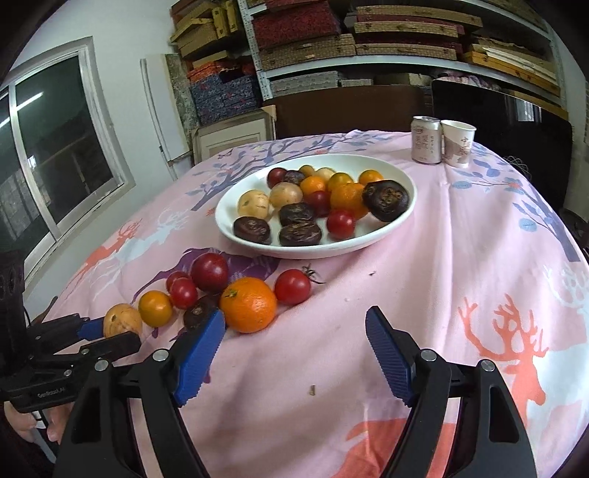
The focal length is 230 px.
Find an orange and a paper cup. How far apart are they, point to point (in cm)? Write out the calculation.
Orange: at (248, 303), depth ≈ 16.0 cm
Paper cup: at (457, 142), depth ≈ 30.4 cm
Offset in the image plane ≈ 40.8 cm
Depth offset = 30.4 - 16.0 = 14.4 cm
Straight-line distance = √(offset in the image plane² + depth offset²) = √(40.8² + 14.4²) = 43.3 cm
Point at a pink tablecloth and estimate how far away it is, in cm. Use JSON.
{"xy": [478, 257], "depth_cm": 16.9}
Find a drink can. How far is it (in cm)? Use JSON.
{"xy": [426, 140], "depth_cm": 33.8}
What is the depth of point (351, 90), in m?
0.934
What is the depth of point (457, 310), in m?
0.139
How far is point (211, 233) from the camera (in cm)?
30.9
